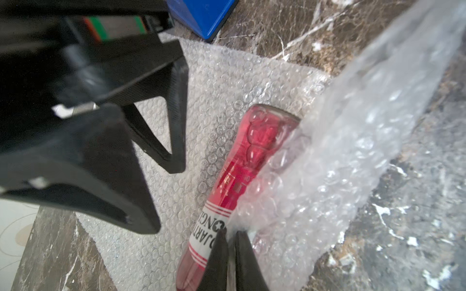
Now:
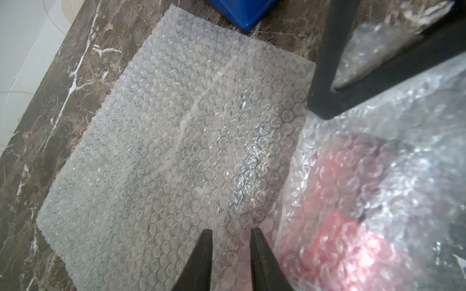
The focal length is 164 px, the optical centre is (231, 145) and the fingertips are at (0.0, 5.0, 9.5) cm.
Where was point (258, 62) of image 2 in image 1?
[217, 64]
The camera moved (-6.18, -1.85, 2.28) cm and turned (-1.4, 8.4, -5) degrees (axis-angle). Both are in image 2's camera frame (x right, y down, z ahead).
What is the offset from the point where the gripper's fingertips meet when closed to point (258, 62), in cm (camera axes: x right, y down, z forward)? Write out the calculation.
Match in image 1: (217, 64)
Lens distortion: small
With the camera's turn undone = (217, 64) rotated by (1.4, -8.4, 5) degrees = (200, 55)
Disparity in x = 200 - 258 = -58 px
Pixels from centre = 200 - 231 = -31 px
Depth = (focal length * move right - pixels from centre * move ahead) / disparity = (164 * (-6.18) - (-31) * 2.28) / (-58) = (-1013.52 - (-70.68)) / (-58) = -942.84 / (-58) = 16.3 cm
Right of the camera: about 2.7 cm
Down from the camera: about -7.6 cm
Offset = (right, down, depth) - fingertips = (2.7, -7.6, 16.3) - (0.0, 5.0, 9.5) = (2.7, -12.6, 6.8) cm
Between the fingers? no
